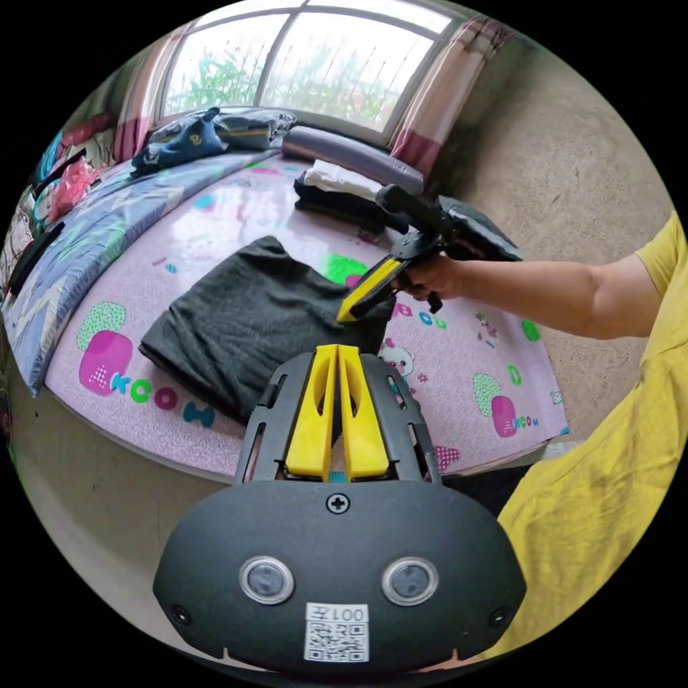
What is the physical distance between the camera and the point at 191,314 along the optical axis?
0.972 feet

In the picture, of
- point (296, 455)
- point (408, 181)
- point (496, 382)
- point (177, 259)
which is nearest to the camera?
point (296, 455)

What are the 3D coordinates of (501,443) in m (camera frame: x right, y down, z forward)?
(0.449, 0.270, 0.447)

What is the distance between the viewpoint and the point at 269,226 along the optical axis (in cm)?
53.3

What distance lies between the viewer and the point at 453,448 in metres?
0.389

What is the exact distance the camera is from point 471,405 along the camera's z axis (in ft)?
1.530

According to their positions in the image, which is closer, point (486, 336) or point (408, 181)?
point (486, 336)

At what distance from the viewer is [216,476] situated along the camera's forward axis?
0.229 metres

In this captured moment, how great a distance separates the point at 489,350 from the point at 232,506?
79.5cm

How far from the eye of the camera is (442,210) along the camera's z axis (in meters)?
0.664

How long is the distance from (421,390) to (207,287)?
496 mm

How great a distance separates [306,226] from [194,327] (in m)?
0.495

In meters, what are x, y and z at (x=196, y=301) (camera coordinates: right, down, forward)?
(-0.282, -0.093, 0.312)

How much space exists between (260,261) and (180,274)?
20.5 cm

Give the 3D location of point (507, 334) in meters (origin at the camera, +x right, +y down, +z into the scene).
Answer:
(0.727, -0.075, 0.745)

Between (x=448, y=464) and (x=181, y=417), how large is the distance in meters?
0.516

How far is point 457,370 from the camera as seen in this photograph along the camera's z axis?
1.656 ft

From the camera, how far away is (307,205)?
2.004 ft

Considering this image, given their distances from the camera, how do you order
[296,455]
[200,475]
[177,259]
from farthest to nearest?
[177,259] > [200,475] > [296,455]

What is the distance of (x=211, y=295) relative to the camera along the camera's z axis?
0.327 meters

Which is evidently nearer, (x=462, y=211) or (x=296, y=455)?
(x=296, y=455)

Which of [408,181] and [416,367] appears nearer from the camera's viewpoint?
[416,367]

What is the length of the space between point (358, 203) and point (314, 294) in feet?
1.507
